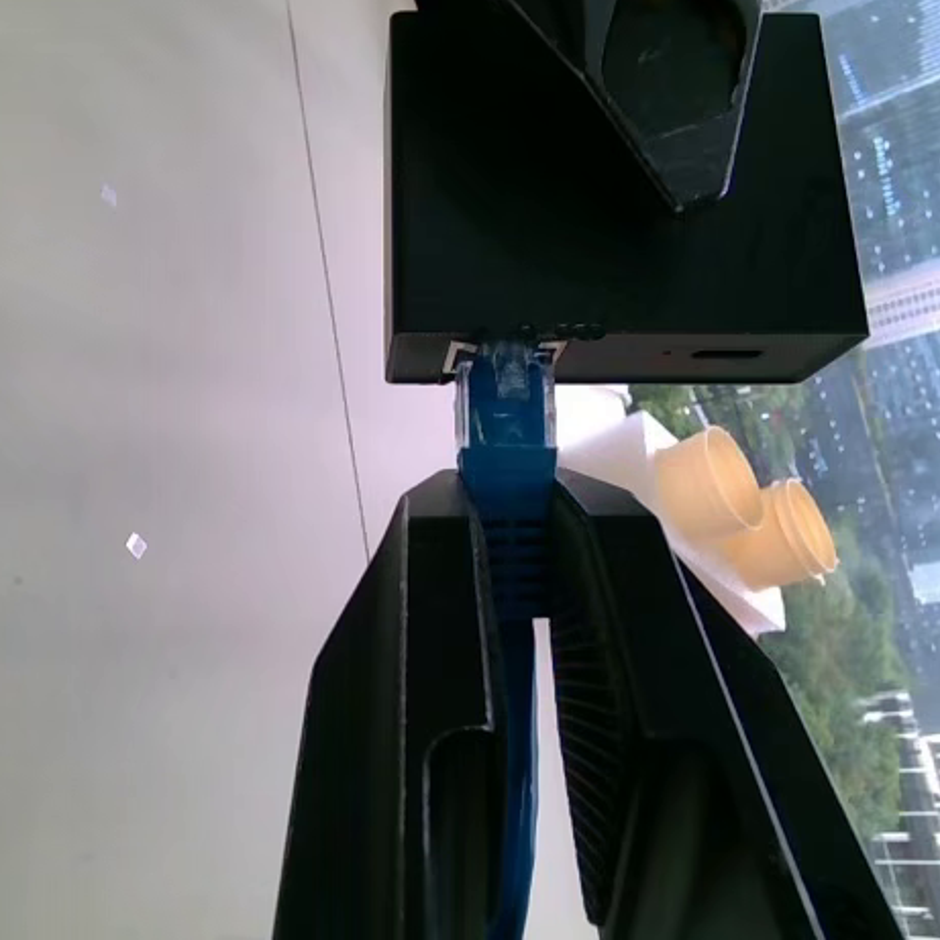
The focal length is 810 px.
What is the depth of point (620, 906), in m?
0.065
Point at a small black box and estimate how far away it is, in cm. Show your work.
Position in the image: (529, 231)
Edge pixels: (388, 197), (845, 197)
Size in the image = 845 - 388 = 457 px
Physical size ≈ 5.6 cm
Distance from the camera = focal length · physical size / size in the image = 810 · 5.6 / 457 = 9.9 cm
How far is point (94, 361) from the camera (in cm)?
23.0
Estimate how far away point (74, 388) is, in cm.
22.1
